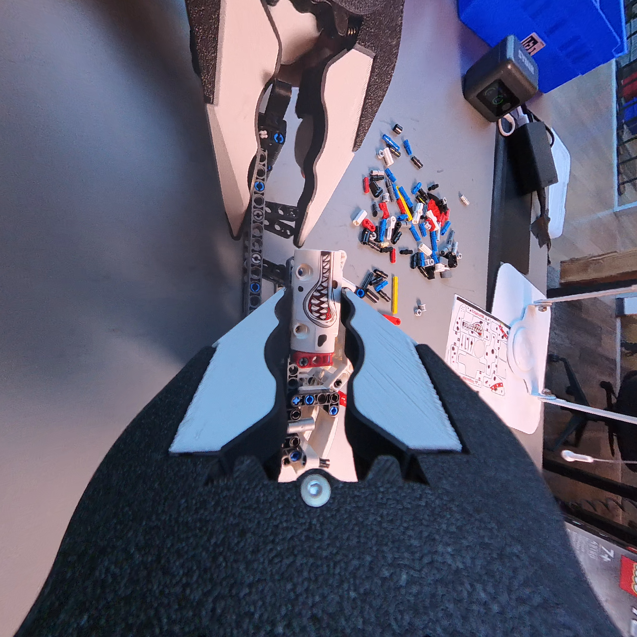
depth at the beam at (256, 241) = 153 millimeters
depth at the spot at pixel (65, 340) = 155 millimeters
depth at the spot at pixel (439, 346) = 316 millimeters
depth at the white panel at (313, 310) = 144 millimeters
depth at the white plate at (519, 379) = 395 millimeters
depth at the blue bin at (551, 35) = 392 millimeters
